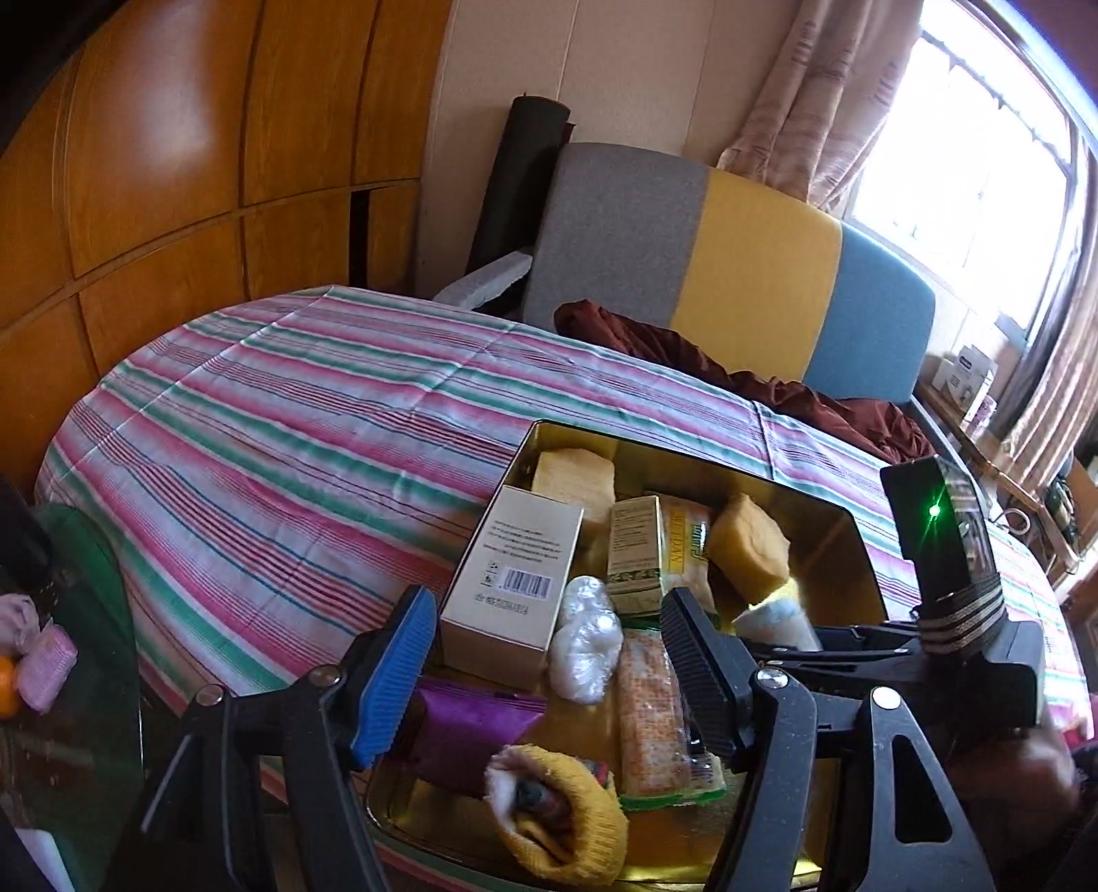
In the robot's view, is the white box at (497,621) wider than 1.4 inches?
(A) No
(B) Yes
Answer:
B
Destination is the purple packet at (466,726). Moving the tray at (814,525) there: closer to the camera or farther from the camera?
(A) farther
(B) closer
Answer:
B
To get the tray at (814,525) over to the purple packet at (466,726), would it have to go right or left in the image?
(A) right
(B) left
Answer:
B
To bring the tray at (814,525) to the white box at (497,621), is the motion to the right or to the left in the image?
(A) right
(B) left
Answer:
B
